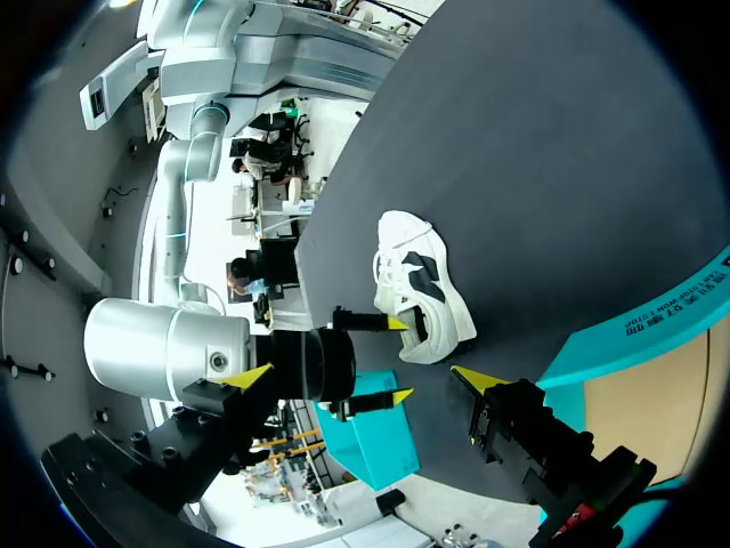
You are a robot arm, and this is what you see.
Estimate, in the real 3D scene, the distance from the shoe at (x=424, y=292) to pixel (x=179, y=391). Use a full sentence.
Measured in 3D, the distance from the shoe at (x=424, y=292) to pixel (x=179, y=391) is 33.2 cm.

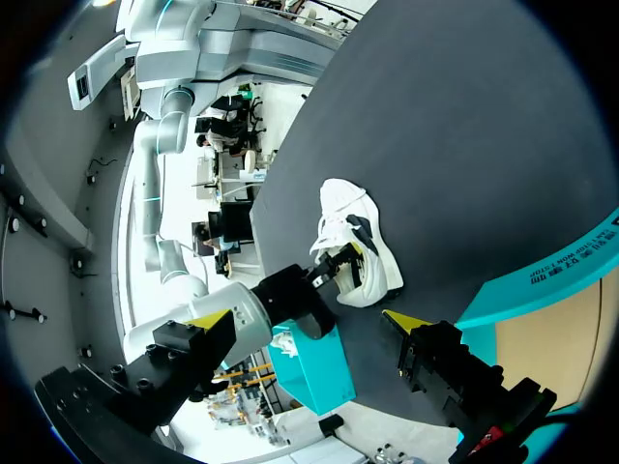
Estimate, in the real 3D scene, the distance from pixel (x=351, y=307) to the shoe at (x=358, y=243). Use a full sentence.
Measured in 3D, the distance from pixel (x=351, y=307) to the shoe at (x=358, y=243) is 22.1 cm.

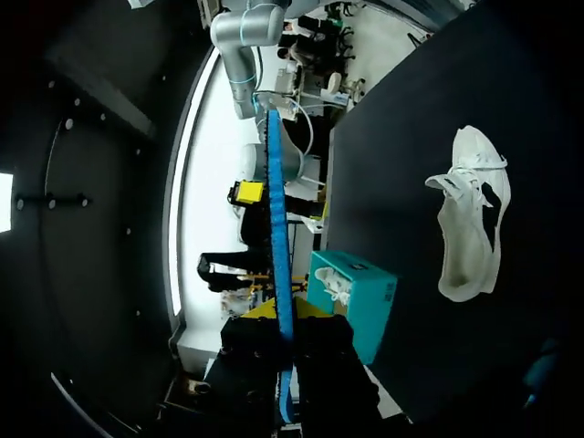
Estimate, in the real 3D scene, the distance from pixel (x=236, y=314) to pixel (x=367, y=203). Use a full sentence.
Measured in 3D, the distance from pixel (x=236, y=314) to pixel (x=367, y=203) is 339.3 cm.

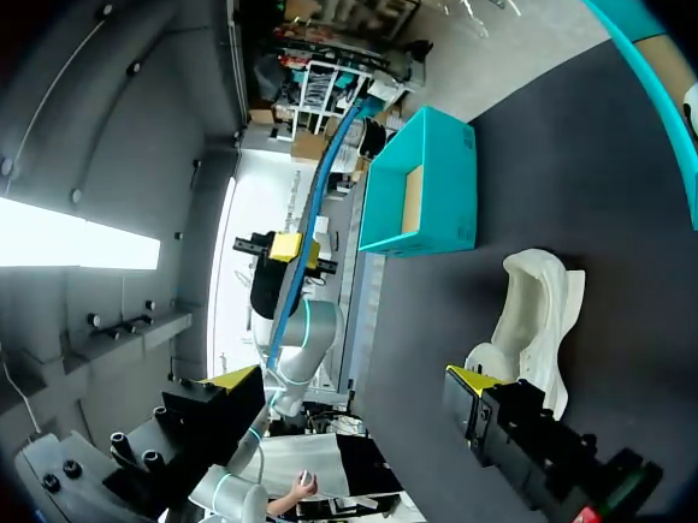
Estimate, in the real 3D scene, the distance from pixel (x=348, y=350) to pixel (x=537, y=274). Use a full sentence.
Measured in 3D, the distance from pixel (x=348, y=350) to pixel (x=537, y=274) is 120.7 cm.

